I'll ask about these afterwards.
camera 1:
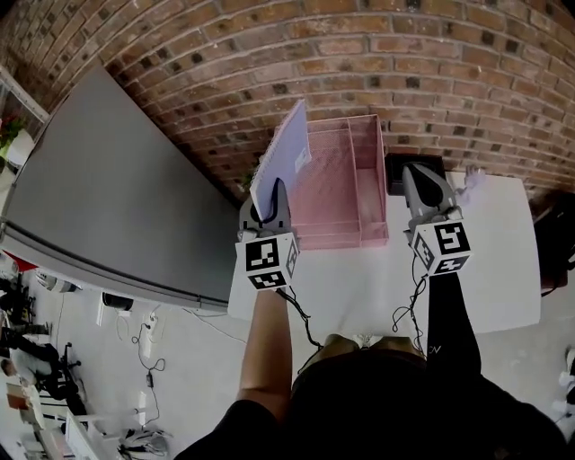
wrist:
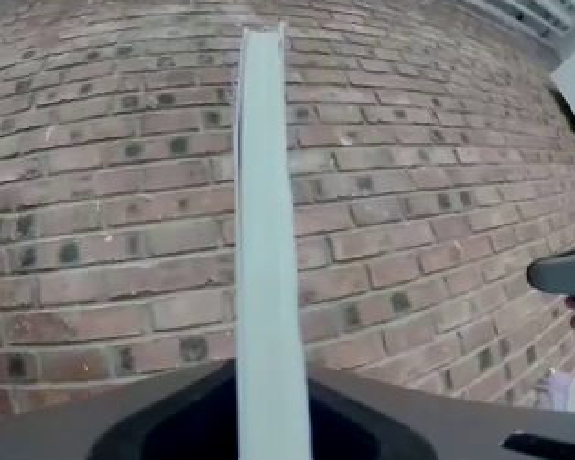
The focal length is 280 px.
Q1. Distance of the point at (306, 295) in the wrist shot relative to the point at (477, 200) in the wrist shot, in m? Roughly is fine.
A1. 0.51 metres

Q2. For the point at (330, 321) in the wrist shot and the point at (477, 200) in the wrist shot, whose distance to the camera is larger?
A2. The point at (477, 200) in the wrist shot

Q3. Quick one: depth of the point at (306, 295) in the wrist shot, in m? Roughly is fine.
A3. 0.45 metres

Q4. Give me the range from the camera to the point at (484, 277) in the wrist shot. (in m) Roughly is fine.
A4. 0.56 metres

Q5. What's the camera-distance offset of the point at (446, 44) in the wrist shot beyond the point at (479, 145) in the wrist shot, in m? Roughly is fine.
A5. 0.18 metres

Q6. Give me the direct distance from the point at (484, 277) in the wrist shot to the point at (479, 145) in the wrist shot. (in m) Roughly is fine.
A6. 0.39 metres

